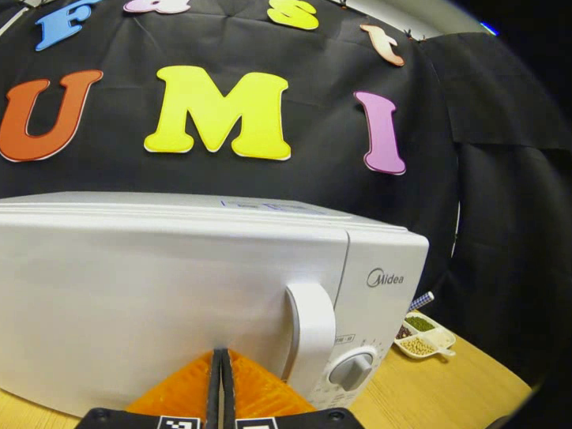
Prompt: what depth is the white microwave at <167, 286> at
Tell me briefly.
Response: The distance between the lens and the white microwave at <167, 286> is 10.6 cm.

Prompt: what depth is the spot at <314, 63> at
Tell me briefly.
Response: The distance between the lens and the spot at <314, 63> is 65.1 cm.

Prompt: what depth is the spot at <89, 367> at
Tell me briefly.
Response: The distance between the lens and the spot at <89, 367> is 9.2 cm.

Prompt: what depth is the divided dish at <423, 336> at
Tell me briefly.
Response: The distance between the lens and the divided dish at <423, 336> is 38.4 cm.

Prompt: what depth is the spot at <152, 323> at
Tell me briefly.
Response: The distance between the lens and the spot at <152, 323> is 10.5 cm.

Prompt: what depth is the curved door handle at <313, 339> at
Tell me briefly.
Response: The distance between the lens and the curved door handle at <313, 339> is 10.8 cm.

